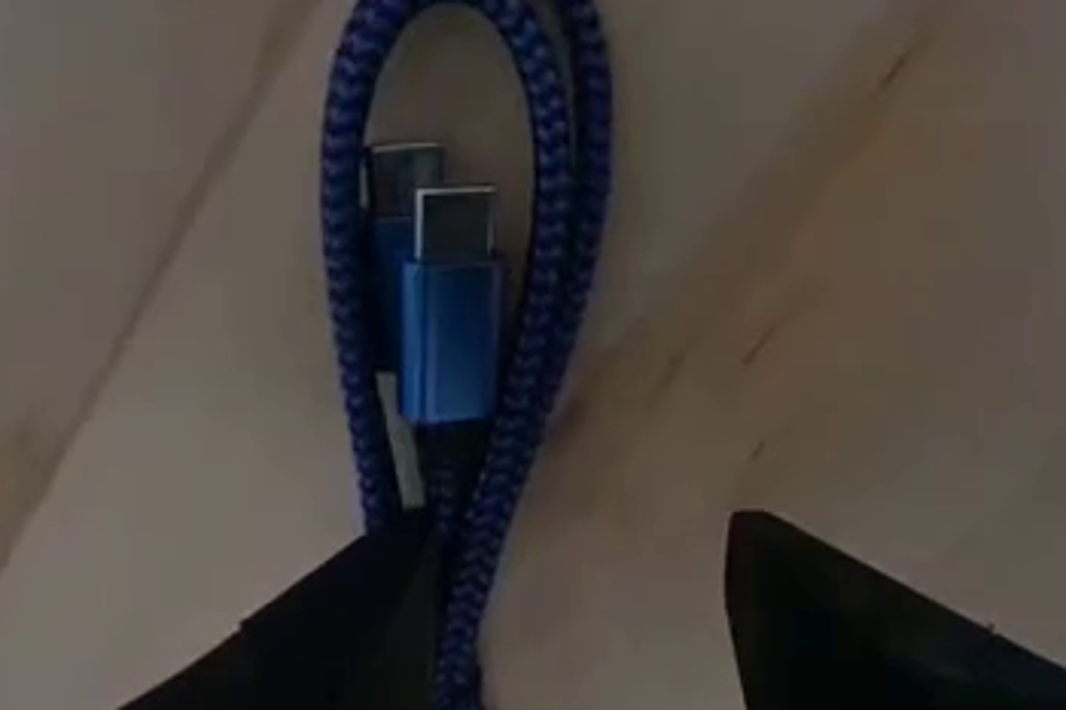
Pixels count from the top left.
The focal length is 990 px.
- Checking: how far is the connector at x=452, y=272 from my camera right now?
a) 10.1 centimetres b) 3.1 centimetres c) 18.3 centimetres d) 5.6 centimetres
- a
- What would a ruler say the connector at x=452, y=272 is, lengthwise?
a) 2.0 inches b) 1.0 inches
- b
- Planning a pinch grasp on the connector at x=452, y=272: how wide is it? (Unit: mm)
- 10 millimetres
